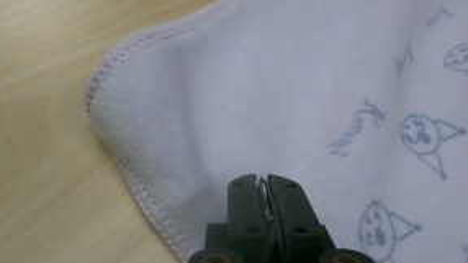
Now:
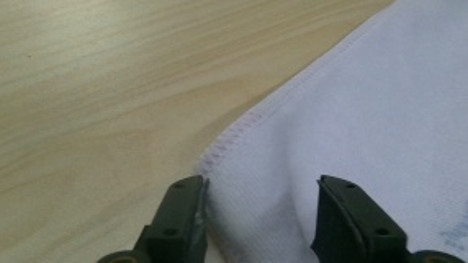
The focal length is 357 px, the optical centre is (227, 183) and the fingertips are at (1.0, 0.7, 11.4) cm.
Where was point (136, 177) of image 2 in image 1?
[32, 144]
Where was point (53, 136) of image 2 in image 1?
out of view
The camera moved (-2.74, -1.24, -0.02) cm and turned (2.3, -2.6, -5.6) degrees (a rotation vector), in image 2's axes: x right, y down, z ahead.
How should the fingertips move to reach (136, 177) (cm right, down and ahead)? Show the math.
Match in image 1: (32, 144)
Lens distortion: small
Without the rotation = (32, 144) rotated by (-2.3, 2.6, 5.6) degrees = (57, 142)
Shift in x = 57 - 136 = -79 px
Pixels from centre = 57 - 227 = -170 px
Depth = (focal length * move right - pixels from centre * move ahead) / shift = (357 * (-2.74) - (-170) * (-0.02)) / (-79) = (-978.18 - 3.4) / (-79) = -981.58 / (-79) = 12.4 cm
Right of the camera = (x - centre x) * depth / focal length = (136 - 227) * 12.4 / 357 = -3.2 cm
Down from the camera = (y - centre y) * depth / focal length = (177 - 183) * 12.4 / 357 = -0.2 cm
From the fingertips = (right, down, depth) - fingertips = (-3.2, -0.2, 12.4) - (1.0, 0.7, 11.4) = (-4.2, -0.9, 1.0) cm
Would the fingertips close on that exact spot? maybe
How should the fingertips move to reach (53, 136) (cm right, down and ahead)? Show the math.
Match in image 1: out of view, so can't triangulate
Depth by eye ~ 12.4 cm
Right of the camera = (x - centre x) * depth / focal length = (53 - 227) * 12.4 / 357 = -6.0 cm
Down from the camera = (y - centre y) * depth / focal length = (136 - 183) * 12.4 / 357 = -1.6 cm
From the fingertips = (right, down, depth) - fingertips = (-6.0, -1.6, 12.4) - (1.0, 0.7, 11.4) = (-7.0, -2.3, 1.0) cm
Would the fingertips close on that exact spot? no
